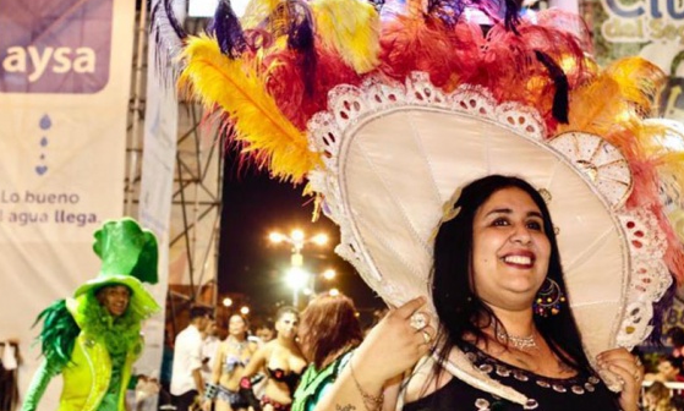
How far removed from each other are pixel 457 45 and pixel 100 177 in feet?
27.9

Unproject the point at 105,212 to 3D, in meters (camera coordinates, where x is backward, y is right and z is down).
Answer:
(-9.96, -2.91, 0.08)

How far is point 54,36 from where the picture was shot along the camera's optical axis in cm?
1034

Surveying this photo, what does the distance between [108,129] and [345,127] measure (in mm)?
8558

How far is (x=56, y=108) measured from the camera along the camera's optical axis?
10.2 meters

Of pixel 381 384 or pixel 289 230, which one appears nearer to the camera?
pixel 381 384

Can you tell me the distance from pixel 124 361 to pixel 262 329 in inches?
255

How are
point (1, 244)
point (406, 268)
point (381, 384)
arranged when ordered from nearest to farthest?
1. point (381, 384)
2. point (406, 268)
3. point (1, 244)

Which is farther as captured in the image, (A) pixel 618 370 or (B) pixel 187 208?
(B) pixel 187 208

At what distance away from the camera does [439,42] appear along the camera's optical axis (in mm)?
2159

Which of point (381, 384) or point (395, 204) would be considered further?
point (395, 204)

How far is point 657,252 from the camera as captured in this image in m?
2.43

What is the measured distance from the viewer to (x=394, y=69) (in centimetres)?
215

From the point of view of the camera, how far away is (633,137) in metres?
2.41

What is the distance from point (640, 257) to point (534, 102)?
1.95 feet

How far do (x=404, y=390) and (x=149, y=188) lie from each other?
884 centimetres

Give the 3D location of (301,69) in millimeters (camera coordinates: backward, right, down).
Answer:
(-2081, -104, -350)

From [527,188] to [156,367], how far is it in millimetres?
8772

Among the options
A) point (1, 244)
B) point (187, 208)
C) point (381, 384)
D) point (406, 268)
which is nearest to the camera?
point (381, 384)

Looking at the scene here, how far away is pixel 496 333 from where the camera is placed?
214 centimetres

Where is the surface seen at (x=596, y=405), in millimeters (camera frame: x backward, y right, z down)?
(-2058, 650, 511)

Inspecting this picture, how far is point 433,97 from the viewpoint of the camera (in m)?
2.17

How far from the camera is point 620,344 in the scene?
2.46 metres
